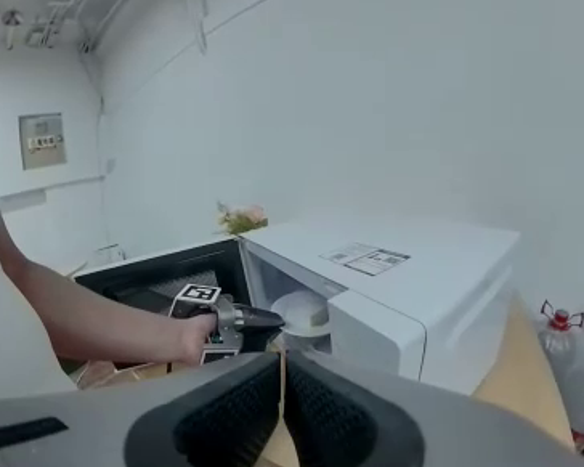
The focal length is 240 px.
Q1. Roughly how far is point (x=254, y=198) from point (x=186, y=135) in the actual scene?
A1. It comes to 70.5 cm.

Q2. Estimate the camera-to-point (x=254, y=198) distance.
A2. 132.8 cm.

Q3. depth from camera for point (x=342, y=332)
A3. It's about 20.2 cm away.

